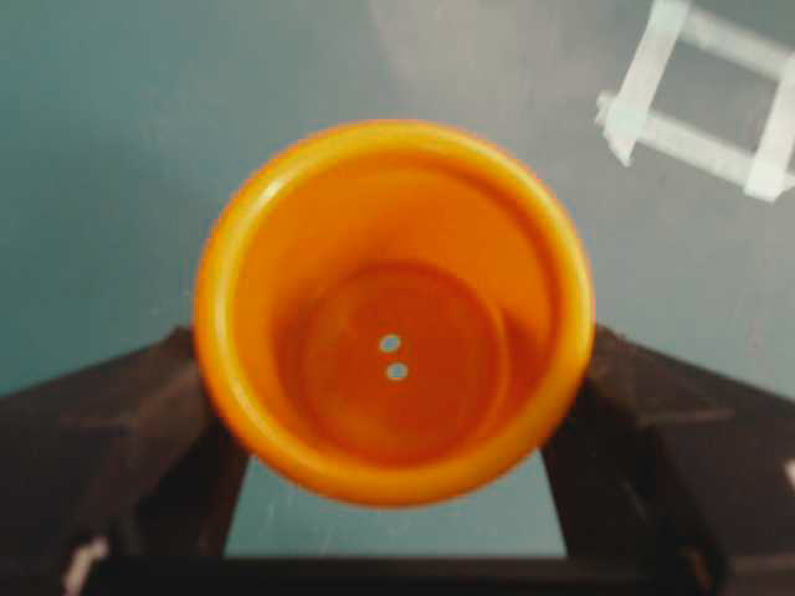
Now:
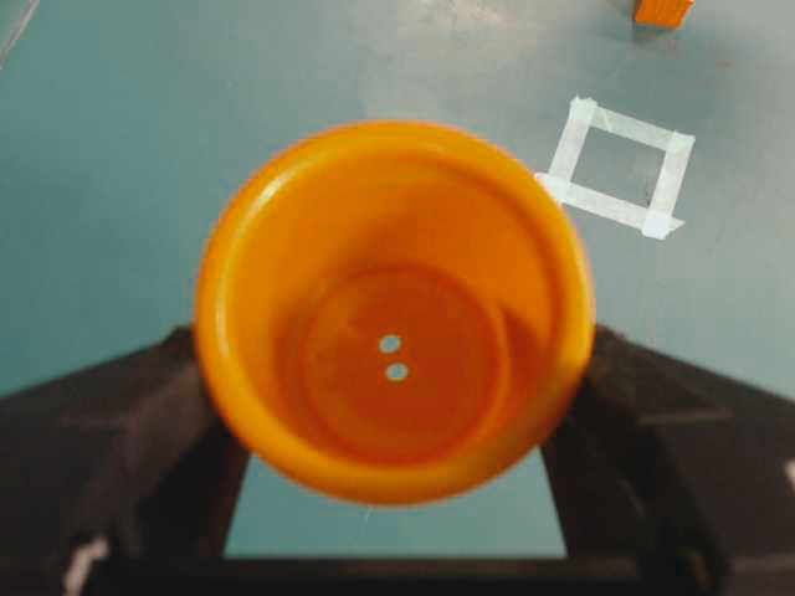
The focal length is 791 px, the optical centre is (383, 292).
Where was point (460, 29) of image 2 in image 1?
out of view
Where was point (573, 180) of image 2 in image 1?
[652, 111]
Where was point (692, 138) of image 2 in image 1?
out of view
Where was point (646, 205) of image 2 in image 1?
[751, 153]
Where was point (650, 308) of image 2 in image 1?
[752, 296]
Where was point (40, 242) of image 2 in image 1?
out of view
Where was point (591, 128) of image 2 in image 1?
[679, 42]
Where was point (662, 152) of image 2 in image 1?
[774, 83]
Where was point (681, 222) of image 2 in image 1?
out of view
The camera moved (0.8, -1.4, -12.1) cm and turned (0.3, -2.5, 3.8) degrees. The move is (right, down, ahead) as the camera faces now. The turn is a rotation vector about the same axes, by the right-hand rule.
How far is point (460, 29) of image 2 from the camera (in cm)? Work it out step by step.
Same point in image 1: out of view, so can't triangulate
Depth by eye ≈ 42.1 cm
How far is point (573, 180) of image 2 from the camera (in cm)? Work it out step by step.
Same point in image 1: (652, 111)
Lens distortion: small
Without the rotation = (652, 111) rotated by (-0.3, 2.5, -3.8) degrees = (678, 94)
Parallax in x = 678 - 573 = 105 px
Pixels from centre = 678 - 383 = 295 px
Depth = (focal length · move right - pixels from centre · move ahead) / parallax = (791 · 0.8 - 295 · (-12.1)) / 105 = (632.8 - (-3569.5)) / 105 = 4202.3 / 105 = 40.0 cm
